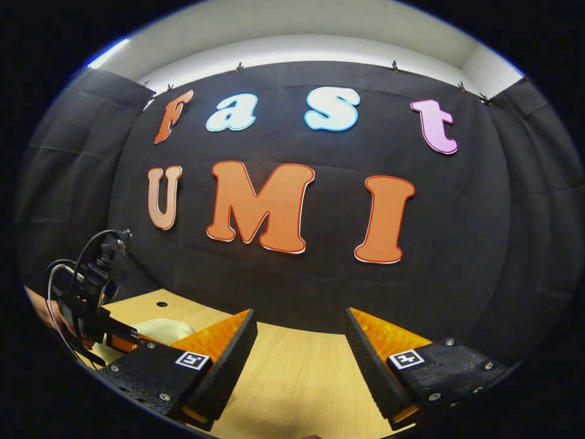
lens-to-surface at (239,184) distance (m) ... 0.591
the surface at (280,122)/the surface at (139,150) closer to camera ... surface at (280,122)
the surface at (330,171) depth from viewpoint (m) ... 0.532
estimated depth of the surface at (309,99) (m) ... 0.547
